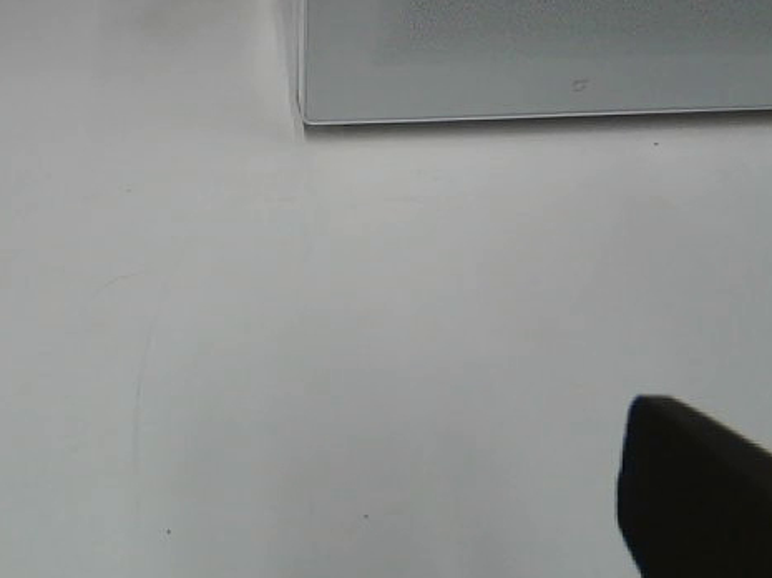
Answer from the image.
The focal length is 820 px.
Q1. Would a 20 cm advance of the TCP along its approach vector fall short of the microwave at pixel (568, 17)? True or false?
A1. True.

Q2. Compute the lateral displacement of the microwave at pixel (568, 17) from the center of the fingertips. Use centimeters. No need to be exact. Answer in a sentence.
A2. To line the gripper up with the microwave at pixel (568, 17), it needs to move 17 cm right.

